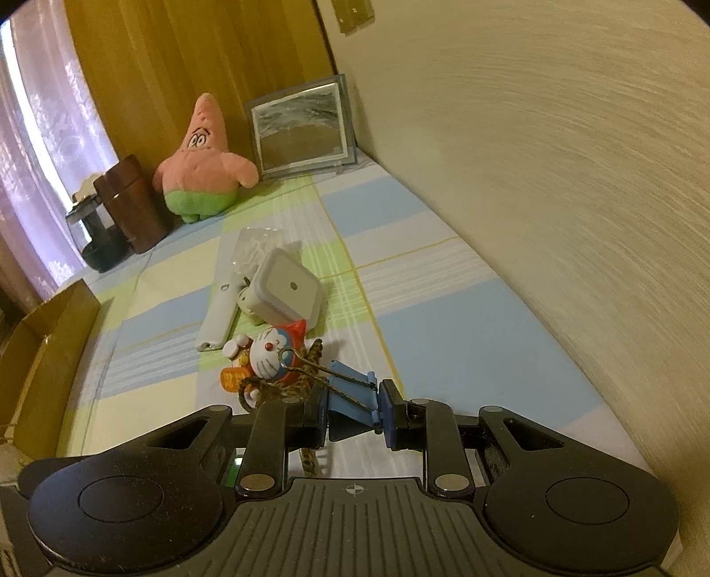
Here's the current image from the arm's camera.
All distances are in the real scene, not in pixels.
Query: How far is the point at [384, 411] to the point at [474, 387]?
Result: ~12.5 centimetres
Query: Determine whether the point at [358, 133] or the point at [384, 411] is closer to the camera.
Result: The nearer one is the point at [384, 411].
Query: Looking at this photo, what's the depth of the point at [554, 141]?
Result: The depth is 14.7 centimetres.
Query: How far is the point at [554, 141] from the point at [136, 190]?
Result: About 66.7 centimetres apart.
